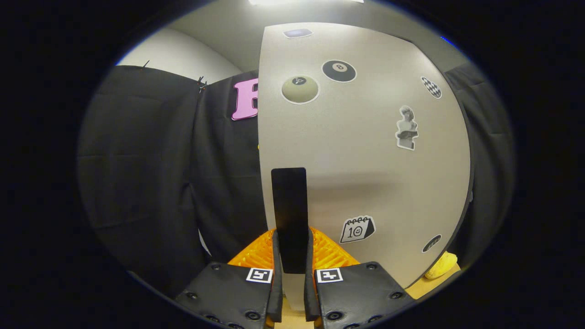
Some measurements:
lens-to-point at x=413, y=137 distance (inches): 5.3
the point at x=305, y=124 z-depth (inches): 5.8
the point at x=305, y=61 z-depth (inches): 5.5
